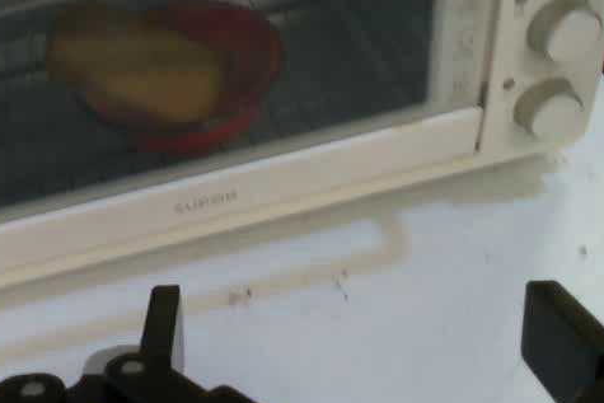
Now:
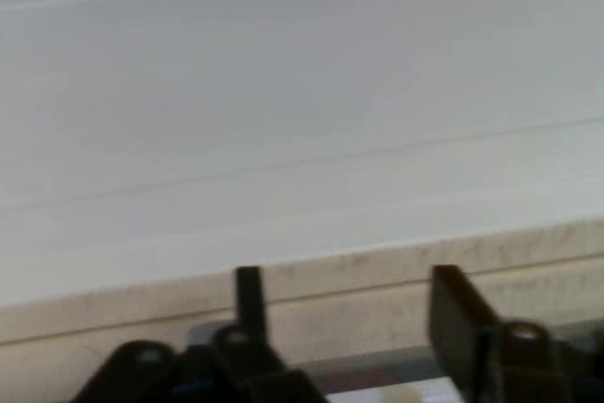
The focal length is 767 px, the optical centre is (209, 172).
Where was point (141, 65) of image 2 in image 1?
out of view
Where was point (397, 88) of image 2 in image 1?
out of view
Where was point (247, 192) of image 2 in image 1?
out of view
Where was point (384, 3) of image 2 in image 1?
out of view
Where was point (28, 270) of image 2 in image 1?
out of view
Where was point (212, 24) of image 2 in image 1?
out of view
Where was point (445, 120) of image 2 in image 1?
out of view
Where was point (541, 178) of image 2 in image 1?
out of view
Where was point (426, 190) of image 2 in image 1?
out of view
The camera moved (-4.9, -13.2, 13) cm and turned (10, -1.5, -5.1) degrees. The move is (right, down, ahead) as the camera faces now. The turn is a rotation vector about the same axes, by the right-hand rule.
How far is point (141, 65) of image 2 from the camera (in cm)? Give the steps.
Same point in image 1: out of view, so can't triangulate
Depth ≈ 38.4 cm
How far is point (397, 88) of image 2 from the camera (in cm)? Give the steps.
Same point in image 1: out of view, so can't triangulate
Depth ≈ 33.6 cm
